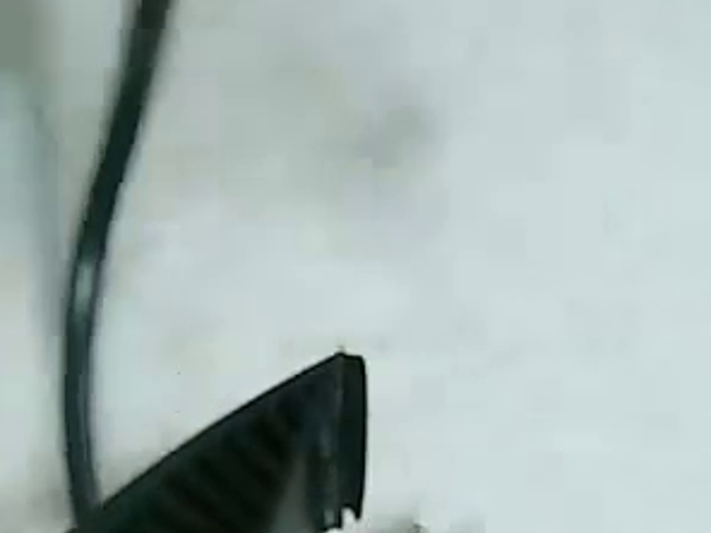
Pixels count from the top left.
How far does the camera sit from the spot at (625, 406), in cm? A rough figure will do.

about 19 centimeters

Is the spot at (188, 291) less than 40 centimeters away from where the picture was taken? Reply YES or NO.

YES

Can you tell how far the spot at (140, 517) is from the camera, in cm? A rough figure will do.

about 10 centimeters

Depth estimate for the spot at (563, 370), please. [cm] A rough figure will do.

about 19 centimeters

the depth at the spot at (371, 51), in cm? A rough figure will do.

about 16 centimeters

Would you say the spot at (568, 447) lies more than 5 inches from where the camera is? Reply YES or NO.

YES

